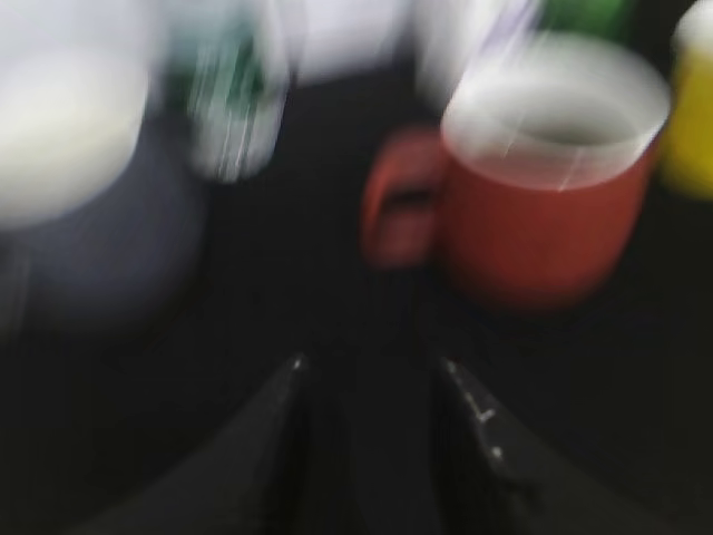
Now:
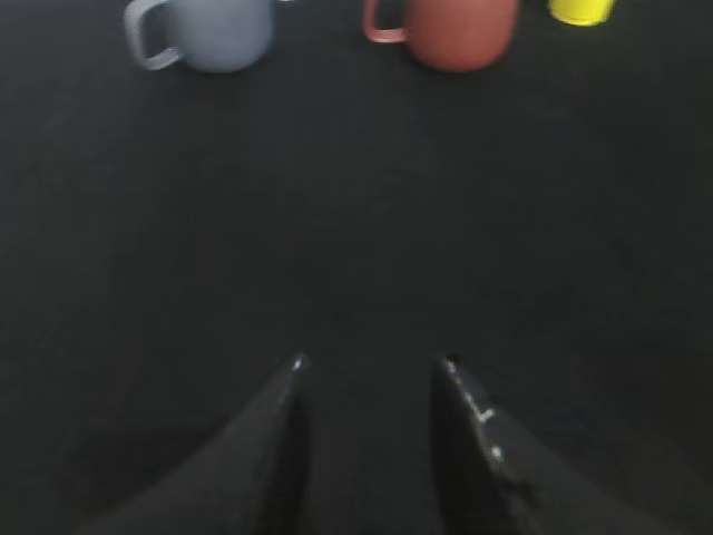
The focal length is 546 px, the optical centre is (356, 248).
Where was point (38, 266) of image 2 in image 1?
out of view
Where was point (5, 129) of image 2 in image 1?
out of view
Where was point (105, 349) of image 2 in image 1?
out of view
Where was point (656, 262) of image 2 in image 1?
out of view
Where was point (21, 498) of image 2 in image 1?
out of view
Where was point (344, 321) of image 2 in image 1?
out of view
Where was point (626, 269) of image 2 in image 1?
out of view
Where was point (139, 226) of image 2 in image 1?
out of view
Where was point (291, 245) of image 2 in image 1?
out of view
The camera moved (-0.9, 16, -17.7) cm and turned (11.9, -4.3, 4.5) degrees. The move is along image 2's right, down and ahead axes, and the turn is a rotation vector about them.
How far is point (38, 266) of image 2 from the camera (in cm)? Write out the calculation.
In image 1: out of view, so can't triangulate
Estimated depth ≈ 34.8 cm
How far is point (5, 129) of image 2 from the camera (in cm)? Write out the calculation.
In image 1: out of view, so can't triangulate
Estimated depth ≈ 42.7 cm
